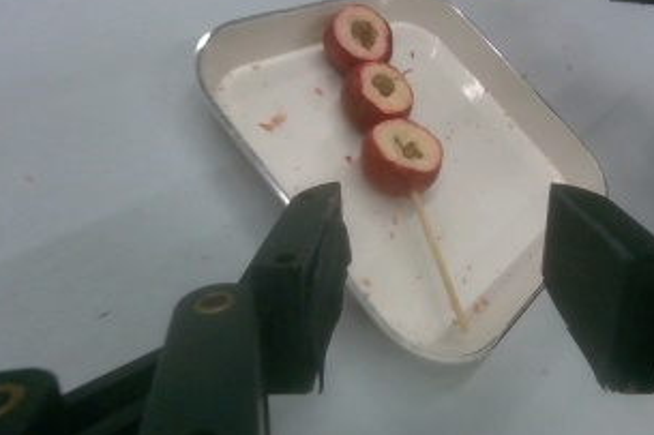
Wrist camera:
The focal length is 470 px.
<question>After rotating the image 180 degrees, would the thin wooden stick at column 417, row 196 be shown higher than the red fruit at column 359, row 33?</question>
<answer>yes</answer>
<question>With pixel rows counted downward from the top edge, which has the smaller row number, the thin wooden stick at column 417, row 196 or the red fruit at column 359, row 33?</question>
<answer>the red fruit</answer>
